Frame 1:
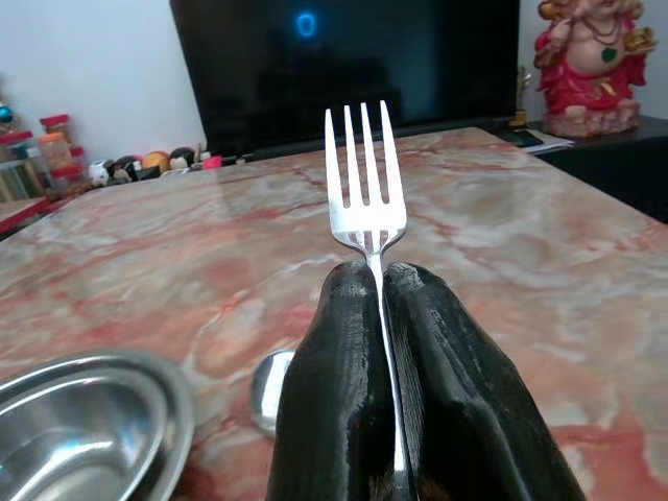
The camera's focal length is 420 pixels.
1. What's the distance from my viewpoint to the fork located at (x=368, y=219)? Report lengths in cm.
12.8 centimetres
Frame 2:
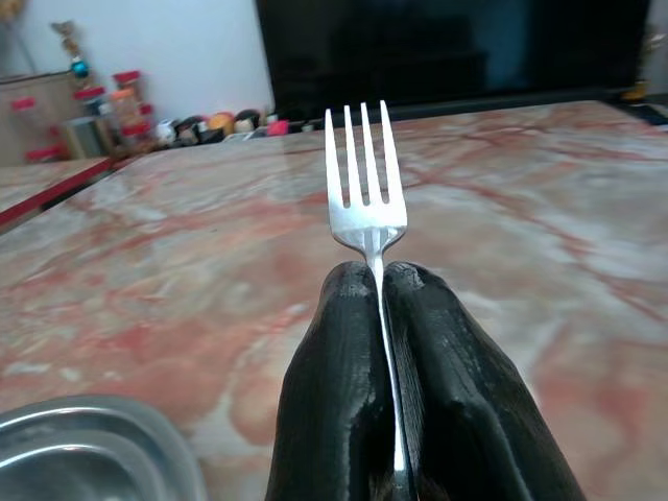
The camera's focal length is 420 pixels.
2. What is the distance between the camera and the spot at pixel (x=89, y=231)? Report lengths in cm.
54.0 centimetres
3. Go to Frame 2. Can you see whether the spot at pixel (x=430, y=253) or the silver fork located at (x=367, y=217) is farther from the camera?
the spot at pixel (x=430, y=253)
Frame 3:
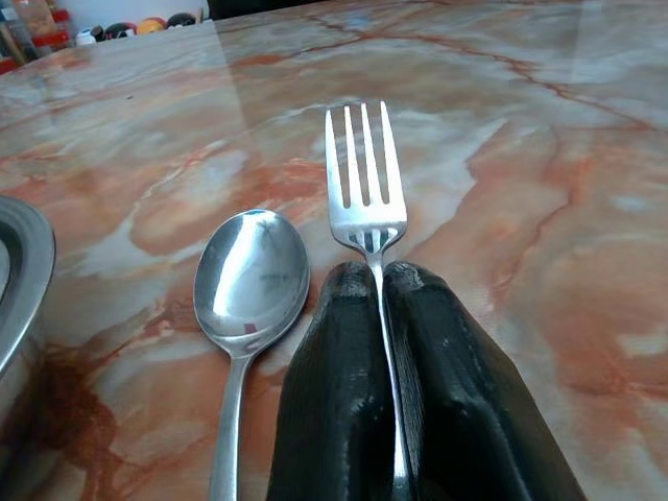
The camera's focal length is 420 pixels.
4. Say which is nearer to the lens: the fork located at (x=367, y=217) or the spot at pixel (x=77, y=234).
the fork located at (x=367, y=217)
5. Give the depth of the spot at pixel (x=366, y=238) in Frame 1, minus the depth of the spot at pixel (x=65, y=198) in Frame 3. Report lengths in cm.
-12.8 centimetres
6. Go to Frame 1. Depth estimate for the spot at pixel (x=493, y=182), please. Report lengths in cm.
56.7 centimetres
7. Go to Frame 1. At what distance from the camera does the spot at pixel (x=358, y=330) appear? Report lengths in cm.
6.9 centimetres
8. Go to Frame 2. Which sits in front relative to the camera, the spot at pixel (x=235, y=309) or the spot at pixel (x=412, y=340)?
the spot at pixel (x=412, y=340)
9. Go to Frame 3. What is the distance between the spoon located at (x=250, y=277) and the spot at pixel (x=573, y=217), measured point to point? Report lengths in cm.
12.6 centimetres
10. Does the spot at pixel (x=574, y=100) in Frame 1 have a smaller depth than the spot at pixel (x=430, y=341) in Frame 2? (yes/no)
no
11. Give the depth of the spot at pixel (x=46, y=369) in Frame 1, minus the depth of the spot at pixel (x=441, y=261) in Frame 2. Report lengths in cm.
-8.0 centimetres
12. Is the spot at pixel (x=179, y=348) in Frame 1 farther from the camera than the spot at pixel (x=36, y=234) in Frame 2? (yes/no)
no
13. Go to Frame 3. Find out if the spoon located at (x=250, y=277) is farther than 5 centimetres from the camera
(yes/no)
yes
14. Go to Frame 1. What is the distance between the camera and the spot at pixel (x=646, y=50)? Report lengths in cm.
124.4 centimetres
